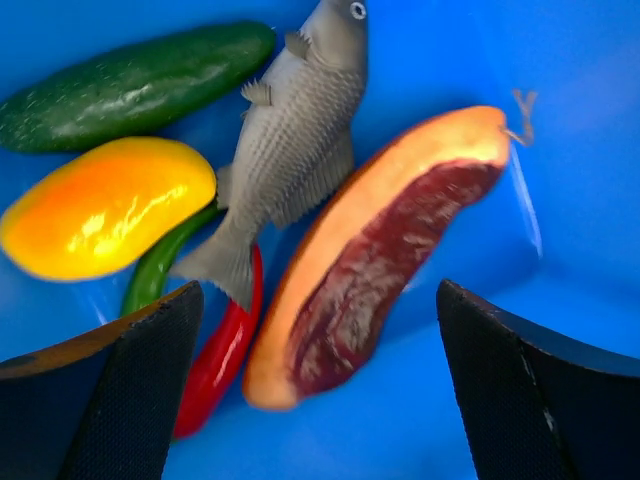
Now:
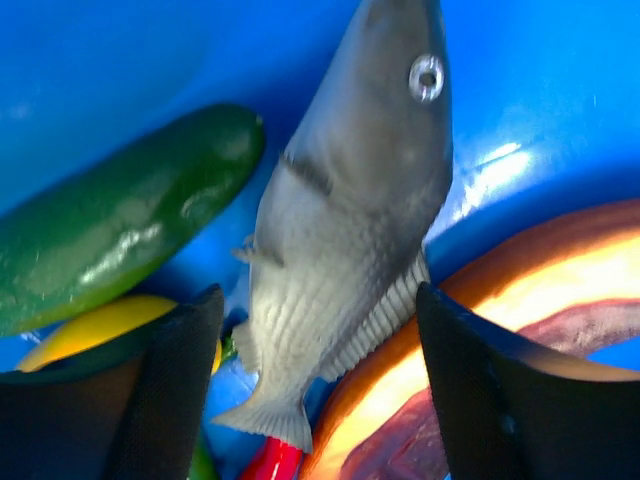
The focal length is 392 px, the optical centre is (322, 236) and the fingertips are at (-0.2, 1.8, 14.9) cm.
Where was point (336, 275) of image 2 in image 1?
[302, 114]
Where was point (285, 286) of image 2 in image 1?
[268, 122]
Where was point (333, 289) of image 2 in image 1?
[298, 126]
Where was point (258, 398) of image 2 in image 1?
[222, 232]
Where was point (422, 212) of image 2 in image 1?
[355, 84]
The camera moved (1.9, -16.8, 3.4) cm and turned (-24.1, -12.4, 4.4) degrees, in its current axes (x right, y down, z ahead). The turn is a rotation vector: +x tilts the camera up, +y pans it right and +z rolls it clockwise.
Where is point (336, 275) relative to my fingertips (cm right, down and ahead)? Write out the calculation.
Match in image 1: (302, 114)
Lens distortion: small
Without the rotation = (302, 114) rotated by (24.1, 12.4, -4.4) degrees = (375, -114)
Disparity in y = -114 - 275 = -389 px
Pixels from centre = -114 - 236 = -350 px
Depth = (focal length × move down - pixels from centre × move ahead) / disparity = (392 × (-16.8) - (-350) × 3.4) / (-389) = (-6585.6 - (-1190)) / (-389) = -5395.6 / (-389) = 13.9 cm
Right of the camera = (x - centre x) × depth / focal length = (336 - 322) × 13.9 / 392 = 0.5 cm
Down from the camera = (y - centre y) × depth / focal length = (275 - 236) × 13.9 / 392 = 1.4 cm
Offset = (right, down, depth) - fingertips = (0.5, 1.4, 13.9) - (-0.2, 1.8, 14.9) = (0.7, -0.4, -1.0) cm
Between the fingers? maybe
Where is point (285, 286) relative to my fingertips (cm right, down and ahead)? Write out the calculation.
Match in image 1: (268, 122)
Lens distortion: small
Without the rotation = (268, 122) rotated by (24.1, 12.4, -4.4) degrees = (334, -92)
Disparity in y = -92 - 286 = -378 px
Pixels from centre = -92 - 236 = -328 px
Depth = (focal length × move down - pixels from centre × move ahead) / disparity = (392 × (-16.8) - (-328) × 3.4) / (-378) = (-6585.6 - (-1115.2)) / (-378) = -5470.4 / (-378) = 14.5 cm
Right of the camera = (x - centre x) × depth / focal length = (285 - 322) × 14.5 / 392 = -1.4 cm
Down from the camera = (y - centre y) × depth / focal length = (286 - 236) × 14.5 / 392 = 1.8 cm
Offset = (right, down, depth) - fingertips = (-1.4, 1.8, 14.5) - (-0.2, 1.8, 14.9) = (-1.2, 0.0, -0.4) cm
Between the fingers? yes
